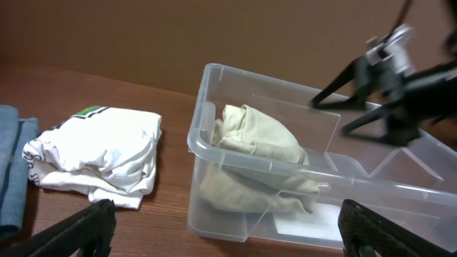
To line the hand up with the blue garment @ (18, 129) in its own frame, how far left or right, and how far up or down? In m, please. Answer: Left: 0.281 meters and down: 0.063 meters
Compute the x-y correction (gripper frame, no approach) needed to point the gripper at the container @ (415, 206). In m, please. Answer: Right: 0.198 meters and down: 0.109 meters
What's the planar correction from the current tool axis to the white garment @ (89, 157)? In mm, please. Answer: Left: 167 millimeters and down: 80 millimeters
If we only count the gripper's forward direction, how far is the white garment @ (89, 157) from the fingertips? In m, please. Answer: 0.162 meters
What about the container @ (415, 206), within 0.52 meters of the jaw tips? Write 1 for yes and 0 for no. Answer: 1
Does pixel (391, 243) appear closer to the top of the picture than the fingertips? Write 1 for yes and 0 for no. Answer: 0
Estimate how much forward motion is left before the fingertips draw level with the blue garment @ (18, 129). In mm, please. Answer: 202 millimeters
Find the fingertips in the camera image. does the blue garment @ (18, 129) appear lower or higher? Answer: Higher
